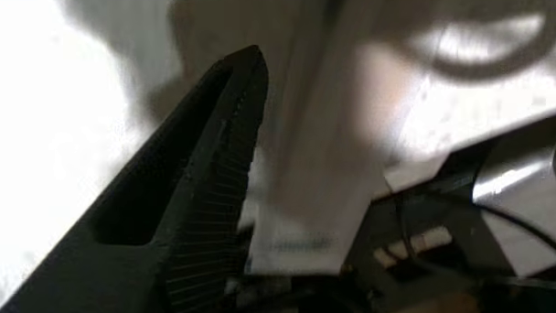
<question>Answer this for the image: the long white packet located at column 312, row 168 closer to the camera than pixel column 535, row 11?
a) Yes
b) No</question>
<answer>b)</answer>
